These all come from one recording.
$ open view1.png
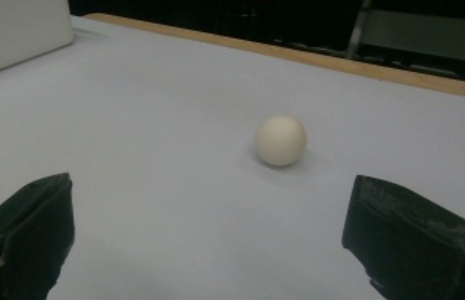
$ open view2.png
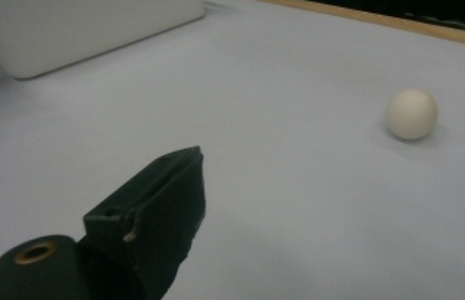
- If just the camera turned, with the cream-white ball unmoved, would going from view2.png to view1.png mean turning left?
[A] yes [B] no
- [B]
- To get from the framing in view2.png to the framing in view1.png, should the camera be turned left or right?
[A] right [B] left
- [A]
